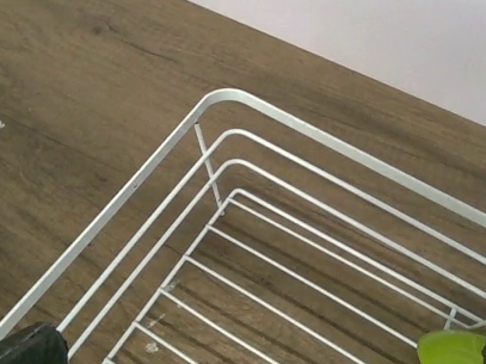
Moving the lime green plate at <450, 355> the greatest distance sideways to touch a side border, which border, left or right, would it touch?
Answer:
Left.
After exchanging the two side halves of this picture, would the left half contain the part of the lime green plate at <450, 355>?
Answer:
Yes.
